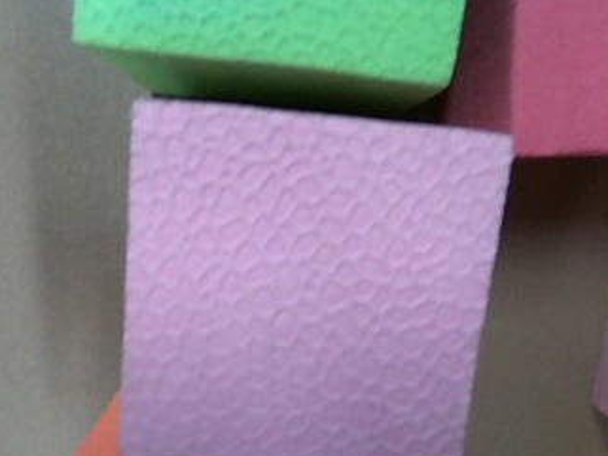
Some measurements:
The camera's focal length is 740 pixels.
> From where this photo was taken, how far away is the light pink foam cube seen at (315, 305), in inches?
The light pink foam cube seen at (315, 305) has a depth from the camera of 4.7 inches.
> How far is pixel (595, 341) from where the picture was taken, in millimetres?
Looking through the camera, pixel (595, 341) is about 187 millimetres away.
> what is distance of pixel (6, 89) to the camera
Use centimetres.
From the viewpoint of this photo, pixel (6, 89) is 17.3 centimetres away.
